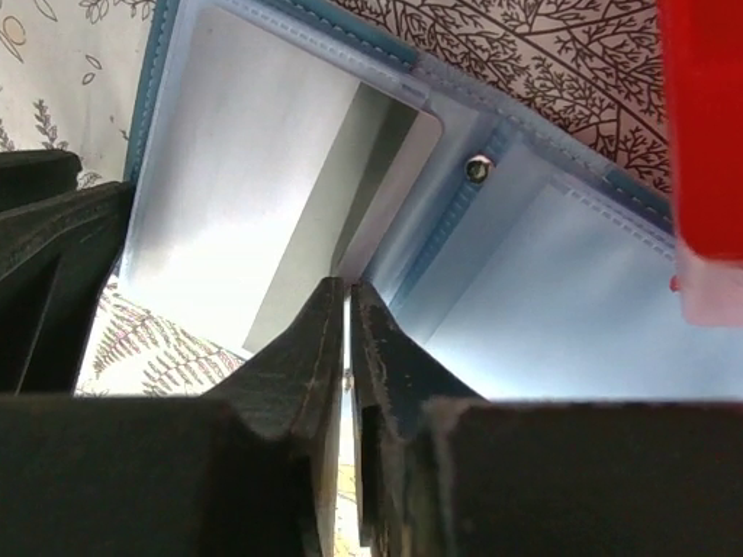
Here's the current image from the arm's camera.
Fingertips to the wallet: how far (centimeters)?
The wallet lies roughly 4 centimeters from the fingertips.
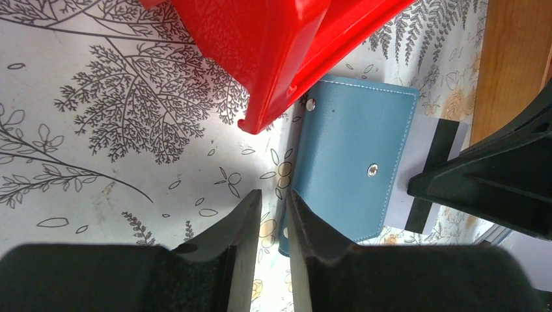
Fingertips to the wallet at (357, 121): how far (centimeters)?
The wallet at (357, 121) lies roughly 6 centimeters from the fingertips.
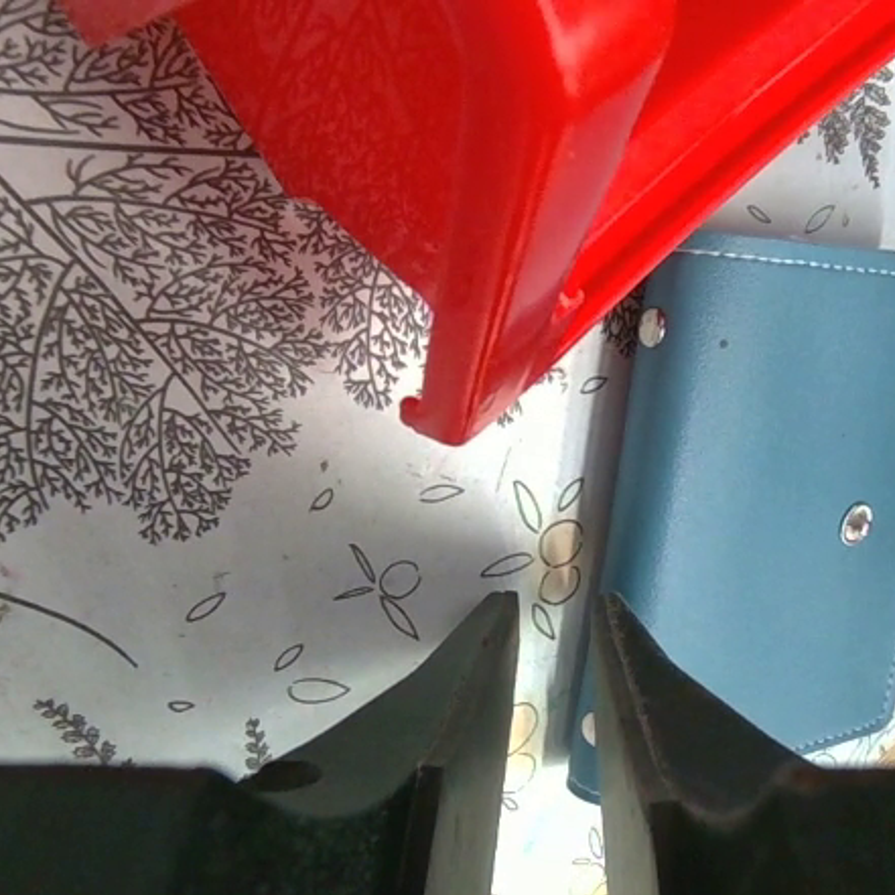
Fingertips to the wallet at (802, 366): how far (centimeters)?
The wallet at (802, 366) lies roughly 6 centimeters from the fingertips.
